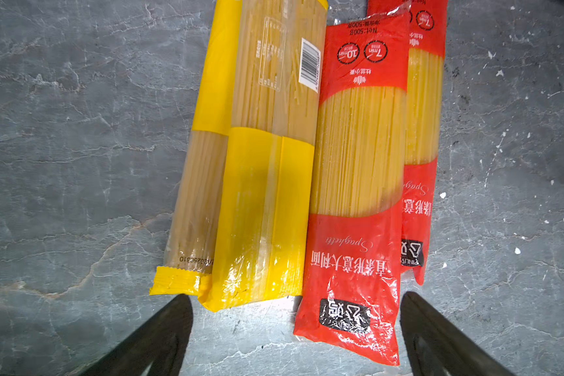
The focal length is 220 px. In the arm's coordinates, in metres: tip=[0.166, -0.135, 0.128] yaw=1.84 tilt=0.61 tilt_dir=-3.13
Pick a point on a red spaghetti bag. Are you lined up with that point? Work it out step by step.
Red spaghetti bag: pixel (348, 310)
Where the gripper would land if lowered straight down: (279, 267)
Offset right in the image: about 0.055 m
Offset up in the image: about -0.033 m
Image right, in the arm's axes = (cos(yaw), sin(yaw)) = (cos(1.84), sin(1.84)) = (-0.266, 0.964)
Image up, in the arm's axes = (-sin(yaw), cos(yaw)) = (-0.964, -0.266)
Move = offset right * image right + offset up * image up = 0.055 * (-0.266, 0.964) + (-0.033) * (-0.964, -0.266) = (0.017, 0.062) m
New position = tip + move = (0.166, -0.135) + (0.017, 0.062) = (0.183, -0.073) m
Length of the move = sqrt(0.017^2 + 0.062^2) = 0.064 m
Lined up (within 0.02 m)? 0.064 >= 0.02, so no
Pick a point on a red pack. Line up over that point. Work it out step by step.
Red pack: pixel (433, 40)
Where the gripper would land if lowered straight down: (279, 267)
Offset right in the image: about 0.157 m
Offset up in the image: about 0.204 m
Image right, in the arm's axes = (cos(yaw), sin(yaw)) = (cos(1.84), sin(1.84)) = (-0.266, 0.964)
Image up, in the arm's axes = (-sin(yaw), cos(yaw)) = (-0.964, -0.266)
Move = offset right * image right + offset up * image up = 0.157 * (-0.266, 0.964) + 0.204 * (-0.964, -0.266) = (-0.238, 0.097) m
New position = tip + move = (0.166, -0.135) + (-0.238, 0.097) = (-0.072, -0.038) m
Length of the move = sqrt((-0.238)^2 + 0.097^2) = 0.257 m
Already lined up (within 0.02 m)? 0.257 >= 0.02, so no
